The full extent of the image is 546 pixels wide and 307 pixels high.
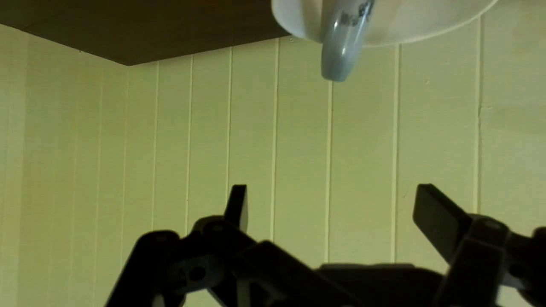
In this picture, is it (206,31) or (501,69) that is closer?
(501,69)

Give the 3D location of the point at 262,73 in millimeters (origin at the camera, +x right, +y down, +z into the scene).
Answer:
(-17, -119, 459)

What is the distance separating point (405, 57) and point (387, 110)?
0.06 meters

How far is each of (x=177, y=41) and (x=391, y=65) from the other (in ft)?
0.97

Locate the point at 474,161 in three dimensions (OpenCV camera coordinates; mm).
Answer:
(211, 7, 330)

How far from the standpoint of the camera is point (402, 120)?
1.192 feet

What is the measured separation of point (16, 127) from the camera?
82.1 centimetres

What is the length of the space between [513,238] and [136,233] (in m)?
0.60

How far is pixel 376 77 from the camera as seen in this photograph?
1.245 ft

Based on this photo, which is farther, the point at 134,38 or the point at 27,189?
the point at 27,189

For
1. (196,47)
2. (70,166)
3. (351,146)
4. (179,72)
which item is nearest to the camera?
(351,146)

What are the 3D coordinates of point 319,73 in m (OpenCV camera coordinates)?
(0.060, -0.109, 0.416)

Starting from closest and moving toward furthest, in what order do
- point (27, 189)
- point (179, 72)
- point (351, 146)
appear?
point (351, 146)
point (179, 72)
point (27, 189)

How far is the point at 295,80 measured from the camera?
43.3 centimetres

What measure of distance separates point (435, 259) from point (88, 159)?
668 millimetres

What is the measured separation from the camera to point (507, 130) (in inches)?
12.46

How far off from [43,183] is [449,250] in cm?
88.3

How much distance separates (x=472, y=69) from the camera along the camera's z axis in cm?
33.2

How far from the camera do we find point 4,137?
85.1cm

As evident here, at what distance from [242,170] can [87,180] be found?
40.0 centimetres

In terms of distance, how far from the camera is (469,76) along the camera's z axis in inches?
13.10

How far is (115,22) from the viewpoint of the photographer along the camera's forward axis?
1.302ft

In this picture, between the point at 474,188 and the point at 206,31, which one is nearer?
the point at 474,188
